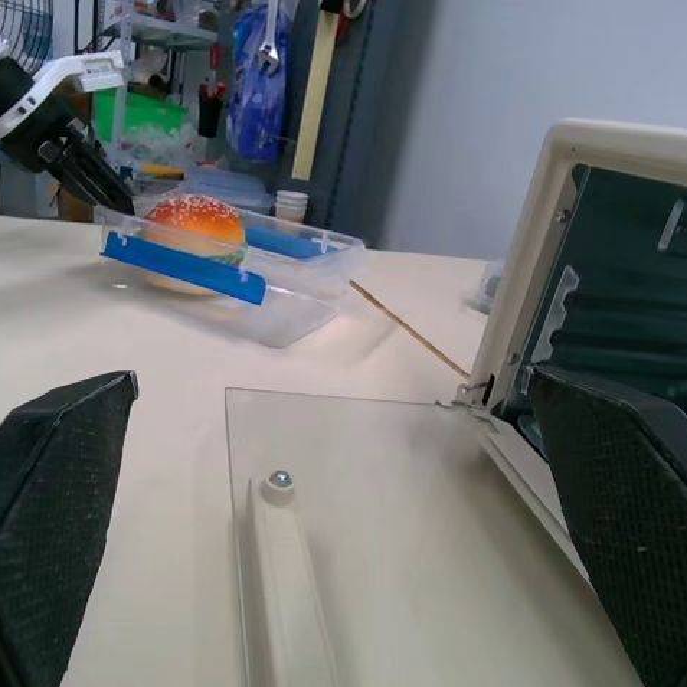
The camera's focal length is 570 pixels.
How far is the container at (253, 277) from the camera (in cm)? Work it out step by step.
Real size ~ 20.0 cm
Edges: (103, 241), (340, 299)
Size in pixels = sqrt((340 - 103)**2 + (299 - 241)**2) = 244 px
Distance = focal length * real size / size in pixels = 570 * 20.0 / 244 = 46.7 cm
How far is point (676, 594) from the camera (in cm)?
6.4
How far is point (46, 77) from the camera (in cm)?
42.2
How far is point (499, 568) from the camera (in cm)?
24.8
